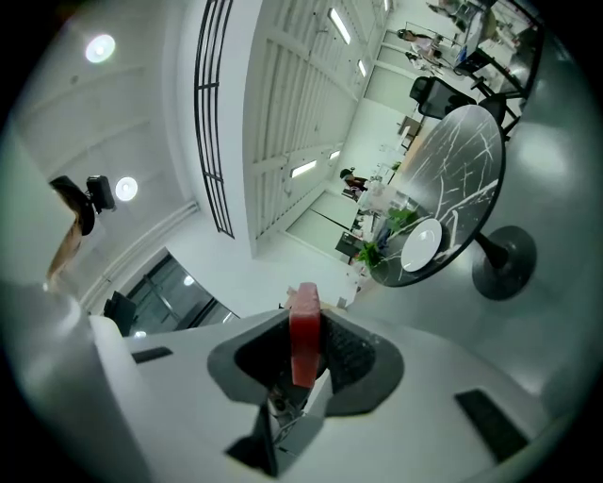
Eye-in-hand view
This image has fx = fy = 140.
> Estimate the camera's range to point [301, 308]. Use metres. Return JSON.
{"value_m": 0.09}
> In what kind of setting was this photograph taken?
A large indoor workspace
> Looking at this photo, what's the depth of point [286, 287]? Use metres. Return JSON.
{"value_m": 2.98}
> So how far away from us is the point at [304, 344] in this picture? Use metres. Return JSON.
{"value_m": 0.08}
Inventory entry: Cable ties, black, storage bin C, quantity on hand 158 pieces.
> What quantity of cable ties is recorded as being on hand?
158 pieces
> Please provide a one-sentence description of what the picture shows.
A wide-angle, tilted view from a gripper shows its jaws holding a red object, with a round dark table, a few people and ceiling lights in a large white room beyond.
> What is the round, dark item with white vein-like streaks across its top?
It is a round table with a marble-patterned top.
> The plate at [420, 243] — depth? Use metres. Return JSON.
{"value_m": 0.32}
